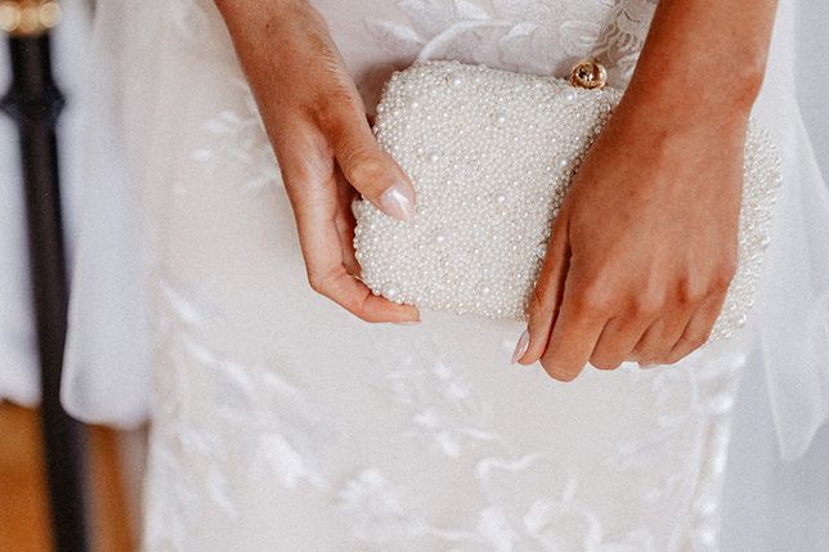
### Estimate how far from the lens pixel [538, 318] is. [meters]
That's 0.686 meters.

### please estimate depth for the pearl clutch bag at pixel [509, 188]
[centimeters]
About 69.4 centimeters.

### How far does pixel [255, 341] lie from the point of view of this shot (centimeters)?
Roughly 80.6 centimeters from the viewpoint.

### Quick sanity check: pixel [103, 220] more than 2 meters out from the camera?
No.

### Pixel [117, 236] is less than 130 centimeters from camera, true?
Yes.

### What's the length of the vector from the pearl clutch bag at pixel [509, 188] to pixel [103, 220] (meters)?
Close to 0.330 meters.

